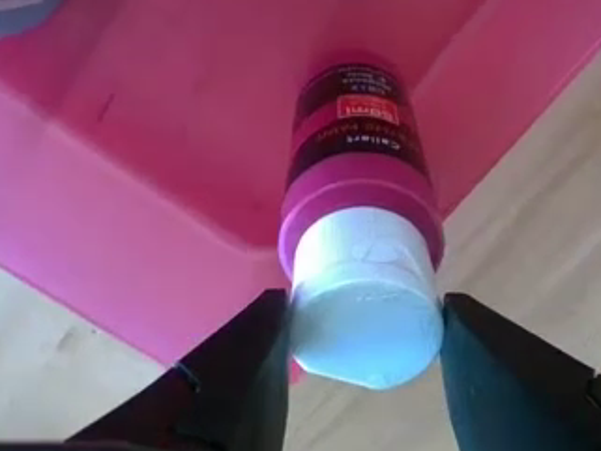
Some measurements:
Question: Which way should the pink tray @ (79, 143) slide to reach the farther side edge of the photo, left or right?
Answer: right

Question: To move the pink tray @ (79, 143) farther from the frame's centre, would a left or right pan of the camera help?
Answer: right

